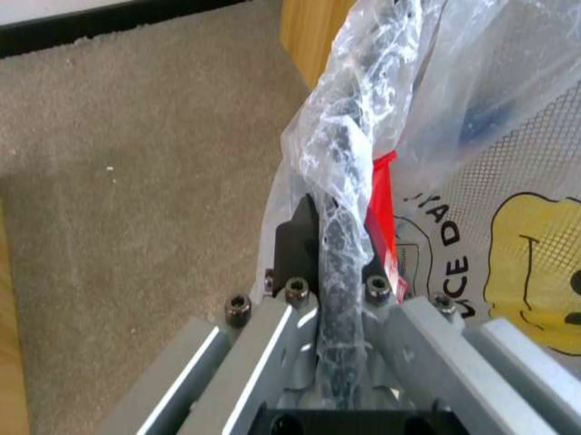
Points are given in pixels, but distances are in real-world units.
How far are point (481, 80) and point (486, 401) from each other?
17.7cm

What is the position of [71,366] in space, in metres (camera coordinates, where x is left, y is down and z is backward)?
(0.328, 0.167, -0.439)

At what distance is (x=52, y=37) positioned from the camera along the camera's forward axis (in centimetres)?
66.1

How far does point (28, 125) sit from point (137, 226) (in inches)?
12.01

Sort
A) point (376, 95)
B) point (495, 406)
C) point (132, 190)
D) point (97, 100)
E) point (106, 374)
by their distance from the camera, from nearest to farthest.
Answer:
1. point (495, 406)
2. point (376, 95)
3. point (106, 374)
4. point (132, 190)
5. point (97, 100)

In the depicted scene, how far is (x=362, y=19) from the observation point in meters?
0.131

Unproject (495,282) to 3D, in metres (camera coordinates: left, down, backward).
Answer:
(-0.167, 0.039, -0.236)

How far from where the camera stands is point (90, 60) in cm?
70.7

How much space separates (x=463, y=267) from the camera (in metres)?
0.250

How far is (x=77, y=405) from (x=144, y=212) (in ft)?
0.843

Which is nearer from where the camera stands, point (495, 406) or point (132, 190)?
point (495, 406)

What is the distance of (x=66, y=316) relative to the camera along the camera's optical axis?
46.7 cm

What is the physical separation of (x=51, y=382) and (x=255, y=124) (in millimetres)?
521

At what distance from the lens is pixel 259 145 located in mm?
680

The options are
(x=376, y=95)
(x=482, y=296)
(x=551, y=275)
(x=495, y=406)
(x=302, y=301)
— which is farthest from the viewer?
(x=482, y=296)

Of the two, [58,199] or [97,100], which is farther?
[97,100]

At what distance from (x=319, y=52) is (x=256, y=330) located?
2.318 ft

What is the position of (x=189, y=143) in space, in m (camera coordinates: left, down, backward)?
(0.218, -0.125, -0.649)

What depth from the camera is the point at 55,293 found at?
47.9cm

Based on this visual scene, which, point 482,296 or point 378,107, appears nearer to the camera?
point 378,107

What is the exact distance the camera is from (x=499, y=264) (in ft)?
0.760

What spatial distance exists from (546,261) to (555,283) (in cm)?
1.3

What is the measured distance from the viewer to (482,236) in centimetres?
23.5
